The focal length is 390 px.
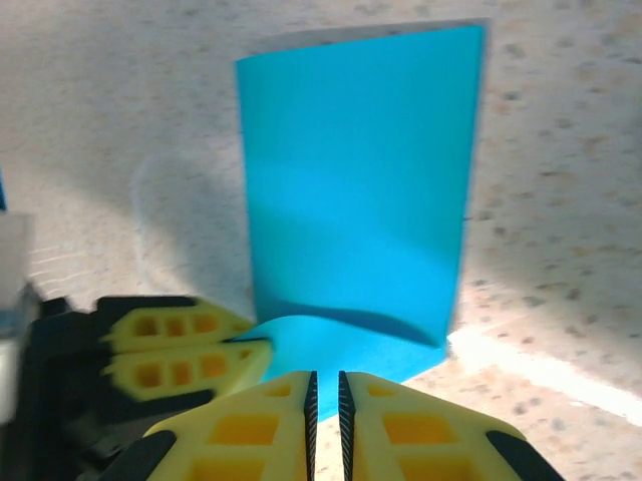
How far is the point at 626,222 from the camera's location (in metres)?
0.090

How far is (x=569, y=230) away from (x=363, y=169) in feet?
0.208

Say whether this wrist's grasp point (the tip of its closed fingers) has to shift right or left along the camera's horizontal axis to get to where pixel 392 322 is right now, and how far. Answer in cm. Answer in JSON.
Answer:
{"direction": "right", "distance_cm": 2.3}

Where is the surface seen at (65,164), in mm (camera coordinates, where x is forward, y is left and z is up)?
(332, 219, 68)

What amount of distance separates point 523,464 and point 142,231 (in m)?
0.254

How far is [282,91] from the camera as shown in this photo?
0.490 feet

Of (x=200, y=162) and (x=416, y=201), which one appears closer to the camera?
(x=416, y=201)

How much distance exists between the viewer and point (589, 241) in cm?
9.5

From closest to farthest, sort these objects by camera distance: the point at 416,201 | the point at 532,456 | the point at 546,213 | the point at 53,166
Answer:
the point at 532,456
the point at 546,213
the point at 416,201
the point at 53,166

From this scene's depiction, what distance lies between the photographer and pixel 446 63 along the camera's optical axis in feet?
0.353

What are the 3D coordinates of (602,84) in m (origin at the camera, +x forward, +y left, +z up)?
(0.087, -0.063, 0.036)

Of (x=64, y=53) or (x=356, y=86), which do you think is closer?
(x=356, y=86)

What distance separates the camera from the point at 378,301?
139 mm

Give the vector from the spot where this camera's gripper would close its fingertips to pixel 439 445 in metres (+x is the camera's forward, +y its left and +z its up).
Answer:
(-0.036, -0.016, 0.005)

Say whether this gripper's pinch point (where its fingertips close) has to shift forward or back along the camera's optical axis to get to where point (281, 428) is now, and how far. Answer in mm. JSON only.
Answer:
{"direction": "back", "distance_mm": 30}

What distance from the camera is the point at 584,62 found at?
8.9 cm

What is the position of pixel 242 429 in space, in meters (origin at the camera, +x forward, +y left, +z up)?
(0.070, 0.014, -0.033)

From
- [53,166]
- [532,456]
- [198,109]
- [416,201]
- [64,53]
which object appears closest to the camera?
[532,456]

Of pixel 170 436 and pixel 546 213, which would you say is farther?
pixel 546 213

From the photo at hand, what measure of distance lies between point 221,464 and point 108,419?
9.1 centimetres

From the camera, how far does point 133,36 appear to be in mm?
215

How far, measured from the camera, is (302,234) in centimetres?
15.9

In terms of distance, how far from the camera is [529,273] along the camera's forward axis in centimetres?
10.6

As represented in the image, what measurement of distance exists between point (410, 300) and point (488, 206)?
4.0cm

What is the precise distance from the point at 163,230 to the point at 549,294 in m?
0.209

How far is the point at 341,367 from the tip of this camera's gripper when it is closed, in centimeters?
6.4

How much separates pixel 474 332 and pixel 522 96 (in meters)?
0.068
